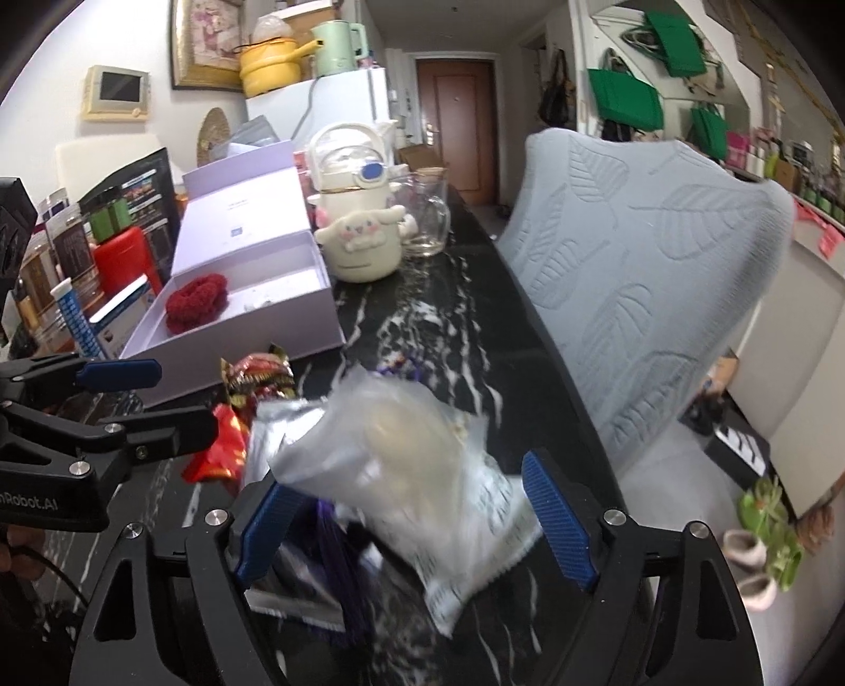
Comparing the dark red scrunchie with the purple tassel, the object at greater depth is the dark red scrunchie.
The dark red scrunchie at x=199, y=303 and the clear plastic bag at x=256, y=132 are 20.5 in apart.
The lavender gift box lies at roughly 16.5 in from the camera.
